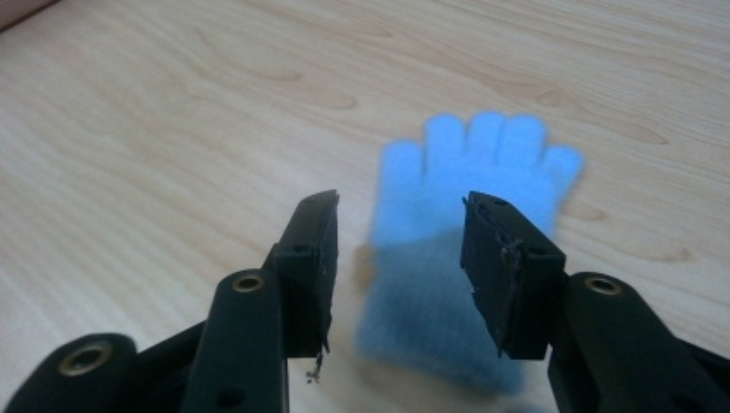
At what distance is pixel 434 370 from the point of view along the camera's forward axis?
0.438ft

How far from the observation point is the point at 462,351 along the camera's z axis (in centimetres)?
13.2

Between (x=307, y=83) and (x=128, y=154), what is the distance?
106mm

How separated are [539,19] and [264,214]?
0.213 m

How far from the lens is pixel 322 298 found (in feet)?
0.261

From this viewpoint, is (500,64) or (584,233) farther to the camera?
(500,64)

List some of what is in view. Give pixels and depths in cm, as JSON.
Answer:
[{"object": "blue glove", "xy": [422, 269], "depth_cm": 14.4}, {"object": "fuzzy light-blue knit glove", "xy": [431, 238], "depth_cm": 15.1}]

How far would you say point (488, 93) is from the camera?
0.681ft

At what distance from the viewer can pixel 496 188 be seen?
16.1 centimetres

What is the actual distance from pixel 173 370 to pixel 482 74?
0.691ft

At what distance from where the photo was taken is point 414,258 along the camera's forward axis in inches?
5.78

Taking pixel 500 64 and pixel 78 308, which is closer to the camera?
pixel 78 308

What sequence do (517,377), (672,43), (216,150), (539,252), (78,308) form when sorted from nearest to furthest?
(539,252) < (517,377) < (78,308) < (216,150) < (672,43)

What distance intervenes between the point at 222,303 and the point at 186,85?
8.04 inches

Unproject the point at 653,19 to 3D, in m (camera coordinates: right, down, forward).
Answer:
(0.181, -0.117, 0.232)

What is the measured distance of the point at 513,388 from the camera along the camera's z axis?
12.9cm

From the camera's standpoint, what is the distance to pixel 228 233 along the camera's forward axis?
171 mm

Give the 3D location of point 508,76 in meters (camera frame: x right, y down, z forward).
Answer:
(0.083, -0.074, 0.214)
